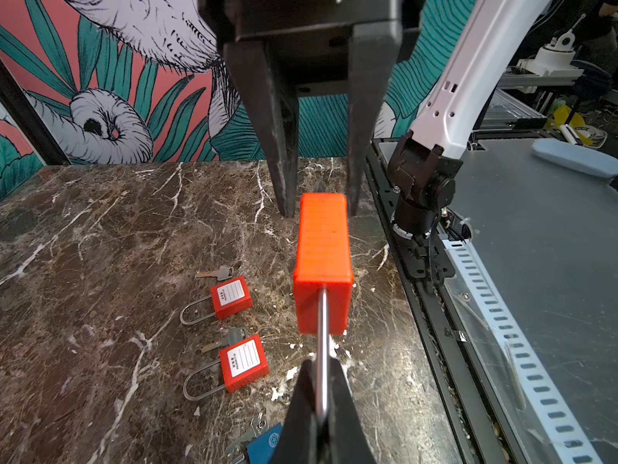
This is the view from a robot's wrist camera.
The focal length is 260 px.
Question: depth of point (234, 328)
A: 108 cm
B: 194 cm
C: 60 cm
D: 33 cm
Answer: D

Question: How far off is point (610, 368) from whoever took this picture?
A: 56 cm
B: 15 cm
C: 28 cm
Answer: C

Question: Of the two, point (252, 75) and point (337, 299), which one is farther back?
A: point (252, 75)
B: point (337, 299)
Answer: A

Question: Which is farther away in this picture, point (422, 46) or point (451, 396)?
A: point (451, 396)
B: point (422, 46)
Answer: B

